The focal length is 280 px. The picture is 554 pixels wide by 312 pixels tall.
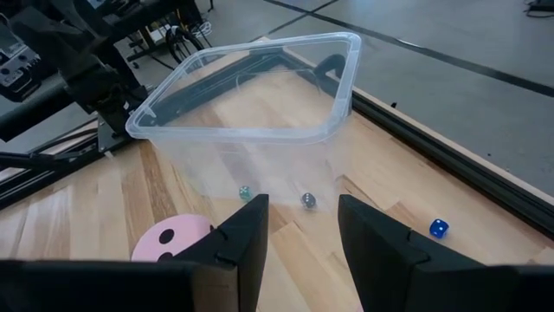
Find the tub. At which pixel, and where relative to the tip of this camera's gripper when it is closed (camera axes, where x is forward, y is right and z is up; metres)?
[244,192], offset (0.274, -0.055, -0.030)

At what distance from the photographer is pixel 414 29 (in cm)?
225.0

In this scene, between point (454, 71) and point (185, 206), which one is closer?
point (185, 206)

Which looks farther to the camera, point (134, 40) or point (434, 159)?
point (134, 40)

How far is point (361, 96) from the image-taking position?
462 millimetres

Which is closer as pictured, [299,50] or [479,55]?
[299,50]

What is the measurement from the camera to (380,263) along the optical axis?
72mm

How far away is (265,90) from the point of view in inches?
23.04

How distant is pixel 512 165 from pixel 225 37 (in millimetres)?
2876

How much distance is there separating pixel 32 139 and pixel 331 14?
9.205ft

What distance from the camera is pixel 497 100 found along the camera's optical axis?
152.3 centimetres

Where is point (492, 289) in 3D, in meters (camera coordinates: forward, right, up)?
(0.039, 0.030, -0.018)

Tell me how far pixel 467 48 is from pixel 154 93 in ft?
7.304

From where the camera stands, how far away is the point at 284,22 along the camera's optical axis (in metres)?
3.037

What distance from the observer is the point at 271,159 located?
0.291 m

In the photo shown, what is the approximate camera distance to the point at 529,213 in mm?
275

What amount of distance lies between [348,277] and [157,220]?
280 millimetres

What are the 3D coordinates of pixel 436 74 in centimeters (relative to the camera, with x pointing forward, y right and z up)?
(180.2, 103.0, 52.9)
